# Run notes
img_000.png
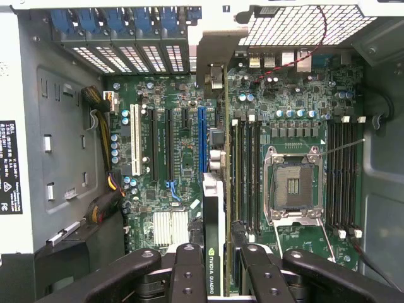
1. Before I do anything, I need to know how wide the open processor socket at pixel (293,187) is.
0.077 m
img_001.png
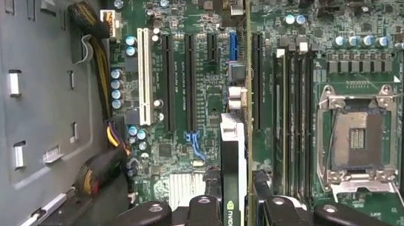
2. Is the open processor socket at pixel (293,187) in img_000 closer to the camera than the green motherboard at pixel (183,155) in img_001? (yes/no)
no
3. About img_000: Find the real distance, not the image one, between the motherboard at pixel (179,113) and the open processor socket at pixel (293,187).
0.174 m
